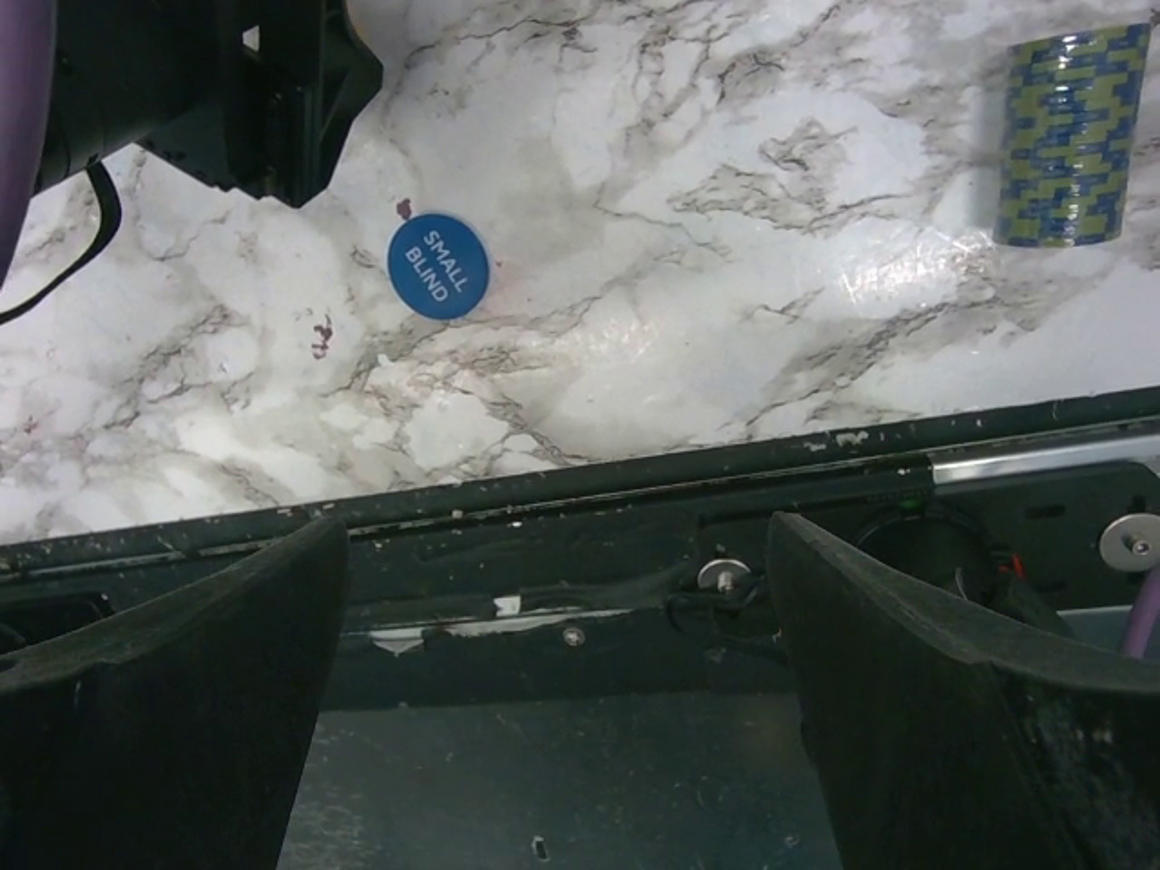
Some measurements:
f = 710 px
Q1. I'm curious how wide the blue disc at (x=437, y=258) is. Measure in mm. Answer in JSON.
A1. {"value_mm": 48}

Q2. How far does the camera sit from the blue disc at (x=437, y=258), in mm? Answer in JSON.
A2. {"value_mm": 328}

